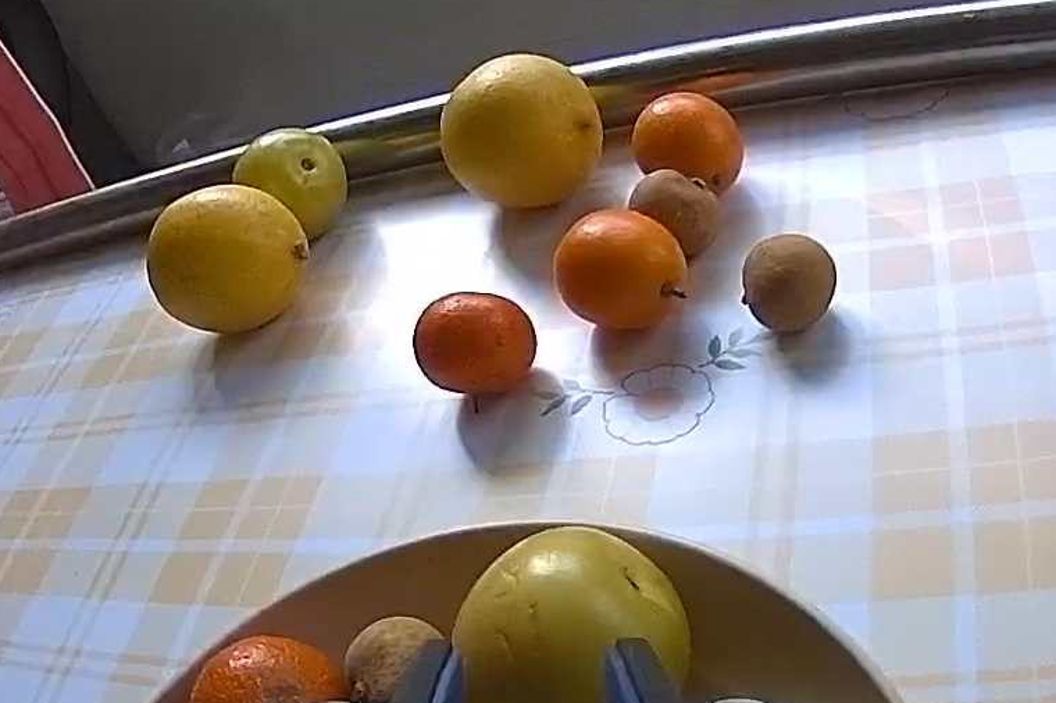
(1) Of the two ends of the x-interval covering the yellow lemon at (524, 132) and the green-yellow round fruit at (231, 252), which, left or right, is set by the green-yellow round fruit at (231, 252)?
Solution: Left.
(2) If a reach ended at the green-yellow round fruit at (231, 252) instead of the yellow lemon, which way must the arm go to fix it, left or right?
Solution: Right.
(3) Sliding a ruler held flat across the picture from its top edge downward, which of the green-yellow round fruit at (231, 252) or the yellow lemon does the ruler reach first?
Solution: The yellow lemon.
